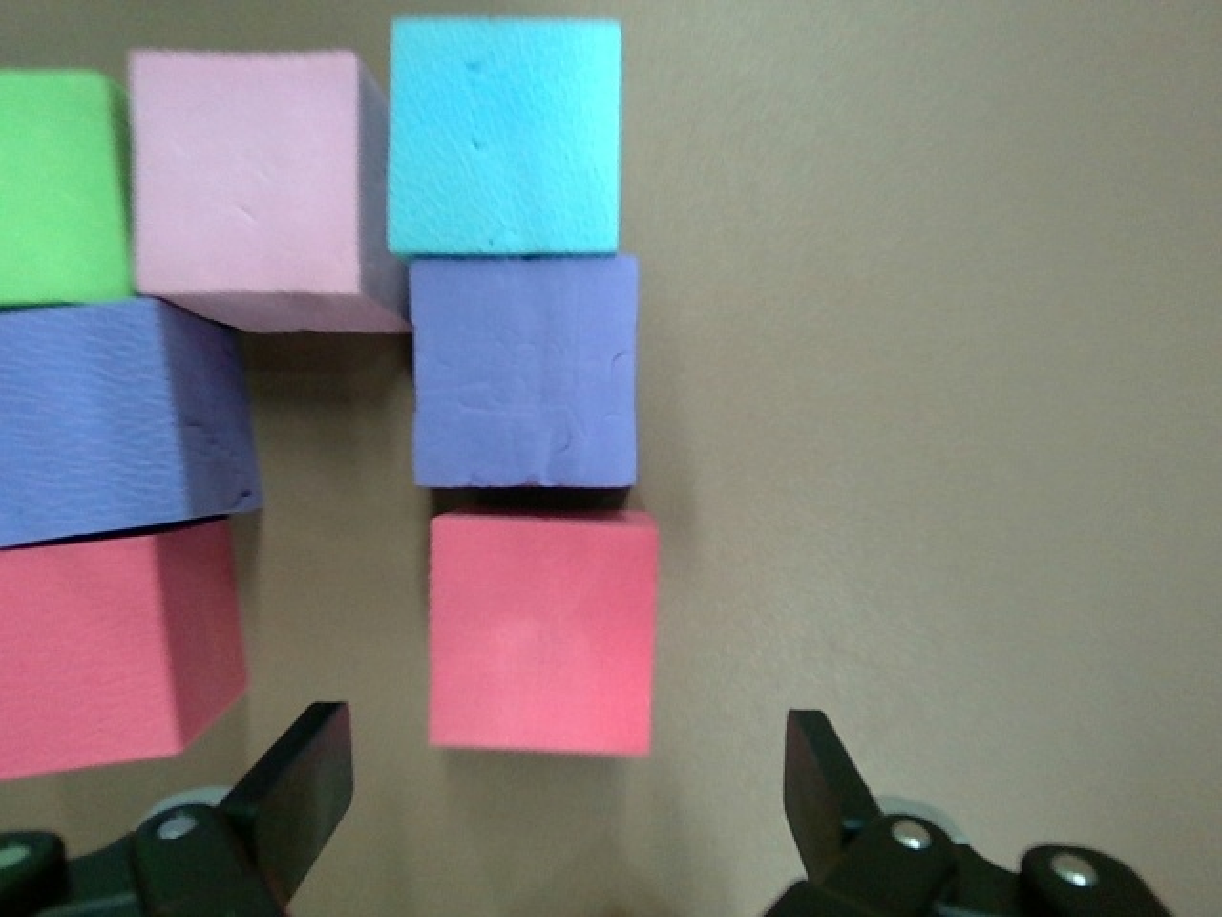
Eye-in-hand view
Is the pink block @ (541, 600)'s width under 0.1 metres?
yes
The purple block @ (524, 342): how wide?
0.057 metres
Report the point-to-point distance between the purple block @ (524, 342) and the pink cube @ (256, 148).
0.085 metres
